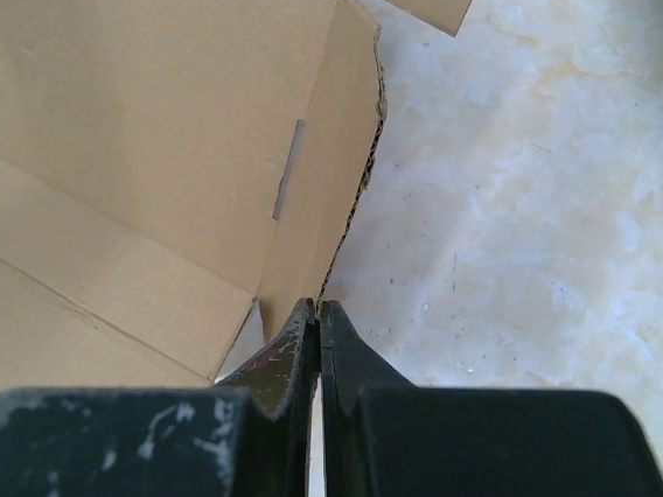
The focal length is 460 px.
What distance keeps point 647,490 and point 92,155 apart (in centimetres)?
30.7

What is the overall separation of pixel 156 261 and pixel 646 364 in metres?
0.310

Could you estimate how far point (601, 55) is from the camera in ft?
1.000

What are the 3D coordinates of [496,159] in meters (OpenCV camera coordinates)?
(0.107, -0.058, 0.297)

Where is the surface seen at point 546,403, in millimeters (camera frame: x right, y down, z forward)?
(16, 11, 33)

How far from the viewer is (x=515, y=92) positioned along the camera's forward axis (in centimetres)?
30.4

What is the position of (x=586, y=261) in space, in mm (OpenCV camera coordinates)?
(157, 8, 281)

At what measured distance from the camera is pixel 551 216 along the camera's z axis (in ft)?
0.943

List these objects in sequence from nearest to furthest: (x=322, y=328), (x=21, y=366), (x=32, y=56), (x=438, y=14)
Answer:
(x=322, y=328), (x=438, y=14), (x=32, y=56), (x=21, y=366)

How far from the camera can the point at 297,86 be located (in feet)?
0.682

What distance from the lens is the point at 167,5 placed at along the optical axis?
20.8 cm

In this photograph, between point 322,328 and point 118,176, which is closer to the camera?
point 322,328

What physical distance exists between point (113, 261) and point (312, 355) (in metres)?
0.251

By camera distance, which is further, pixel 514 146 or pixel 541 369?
pixel 514 146

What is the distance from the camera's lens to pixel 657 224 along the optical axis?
0.282 meters

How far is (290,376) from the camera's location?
0.277 feet

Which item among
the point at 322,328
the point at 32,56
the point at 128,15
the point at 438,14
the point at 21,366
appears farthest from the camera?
the point at 21,366

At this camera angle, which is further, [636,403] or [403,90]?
[403,90]

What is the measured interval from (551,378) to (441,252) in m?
0.098

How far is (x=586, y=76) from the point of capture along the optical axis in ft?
0.994

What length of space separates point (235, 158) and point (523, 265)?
18.4 cm

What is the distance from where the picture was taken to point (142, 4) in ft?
0.693

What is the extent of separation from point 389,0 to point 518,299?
0.188 meters
